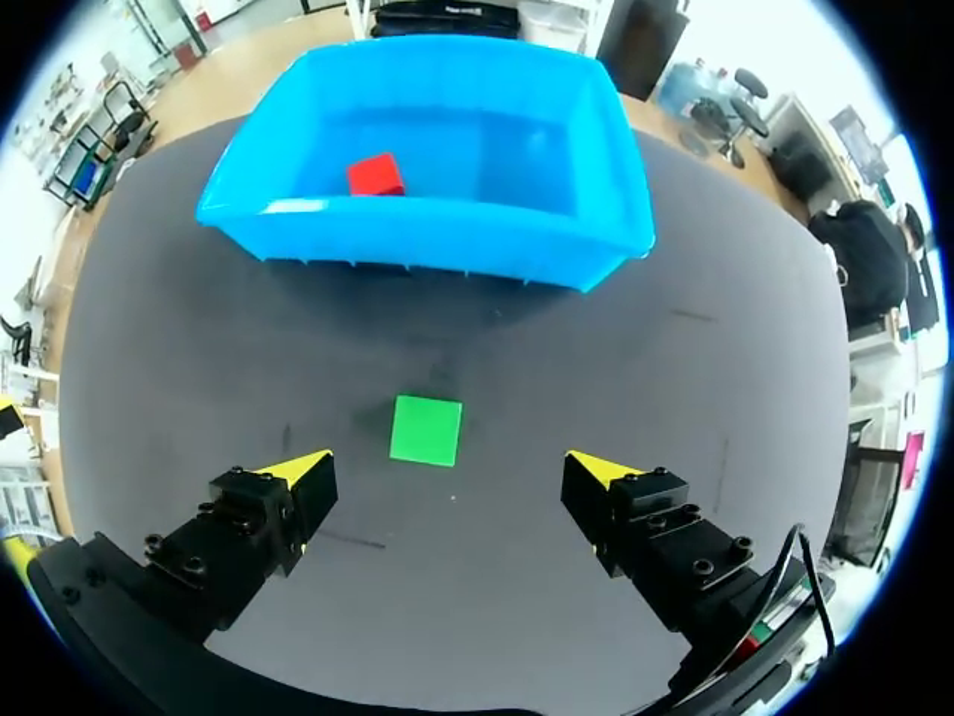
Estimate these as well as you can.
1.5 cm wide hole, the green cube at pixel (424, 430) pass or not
Nope.

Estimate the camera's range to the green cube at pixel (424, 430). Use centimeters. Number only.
13.9

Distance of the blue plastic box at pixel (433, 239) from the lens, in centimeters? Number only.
14.0

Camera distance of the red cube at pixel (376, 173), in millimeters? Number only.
158

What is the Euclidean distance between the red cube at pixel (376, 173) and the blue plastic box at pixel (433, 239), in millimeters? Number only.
65

